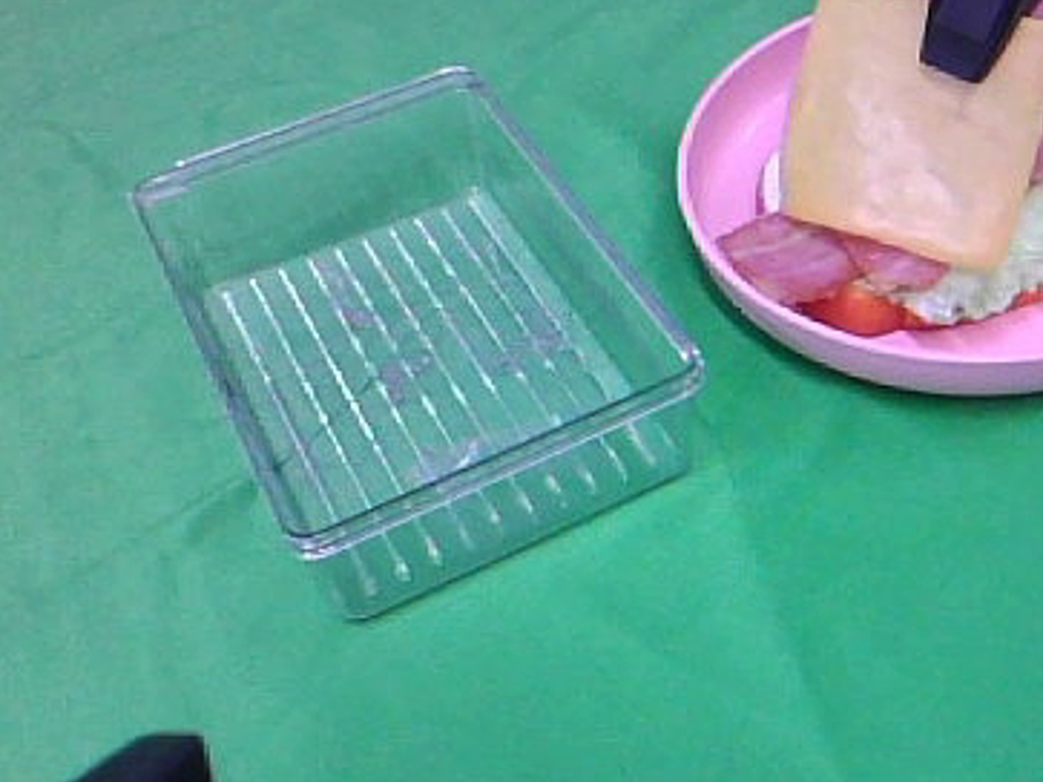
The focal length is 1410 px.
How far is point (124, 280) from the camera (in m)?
0.545
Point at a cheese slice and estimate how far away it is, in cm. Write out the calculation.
Pixel: (912, 156)
Opposite edges: (793, 91), (1036, 151)
Size in the image = sqrt((1036 - 793)^2 + (151 - 91)^2) = 250 px
Real size ≈ 8.5 cm
Distance = focal length * real size / size in the image = 1410 * 8.5 / 250 = 47.9 cm
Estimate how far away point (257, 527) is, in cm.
46.1
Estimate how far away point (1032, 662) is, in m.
0.411
